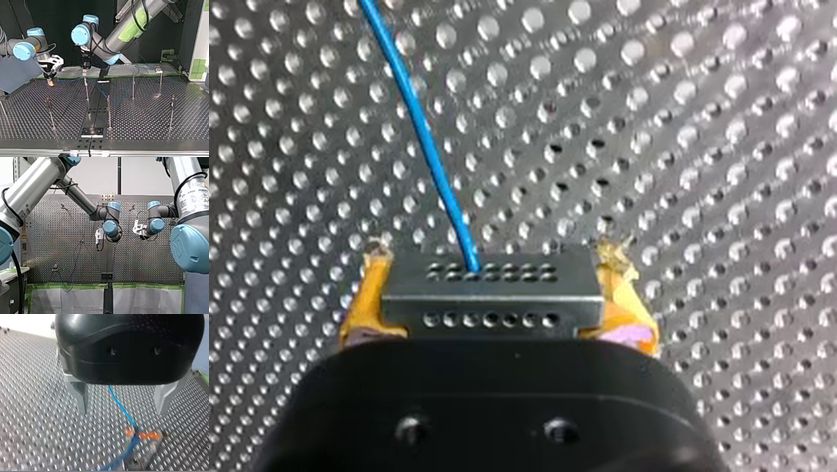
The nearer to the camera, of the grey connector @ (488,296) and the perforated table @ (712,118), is the grey connector.
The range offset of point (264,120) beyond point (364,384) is 23 centimetres.
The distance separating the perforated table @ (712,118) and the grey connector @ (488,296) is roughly 19 centimetres.
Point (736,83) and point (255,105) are 23 centimetres apart.
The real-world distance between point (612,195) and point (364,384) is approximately 22 centimetres.
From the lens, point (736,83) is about 25 centimetres away.
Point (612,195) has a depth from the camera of 29 centimetres.
